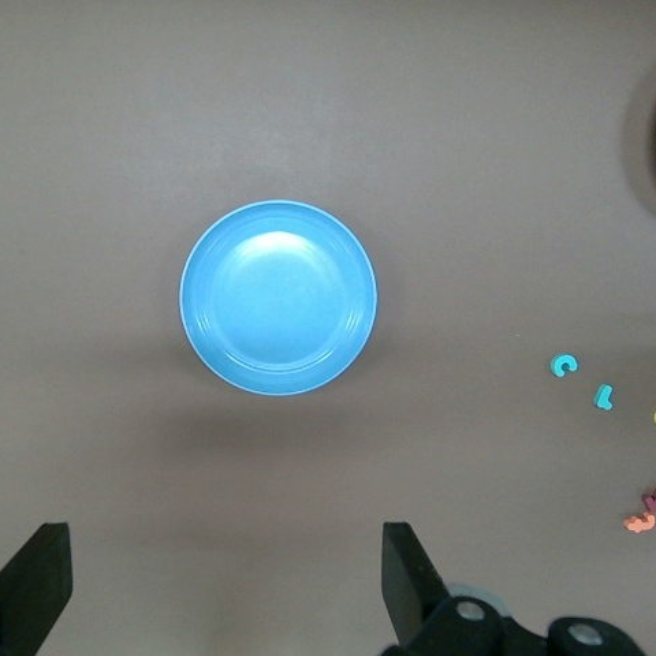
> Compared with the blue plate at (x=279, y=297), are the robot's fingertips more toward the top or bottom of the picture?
bottom
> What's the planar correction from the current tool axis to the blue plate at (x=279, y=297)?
right 1.1 inches, then up 2.6 inches
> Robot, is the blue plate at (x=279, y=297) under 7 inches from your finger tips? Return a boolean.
false
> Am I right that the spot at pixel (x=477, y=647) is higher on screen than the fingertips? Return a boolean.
false
